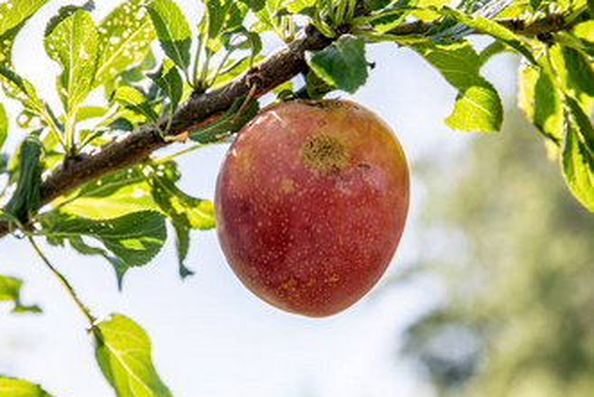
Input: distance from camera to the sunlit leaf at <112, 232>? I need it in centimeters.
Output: 32.1 centimeters
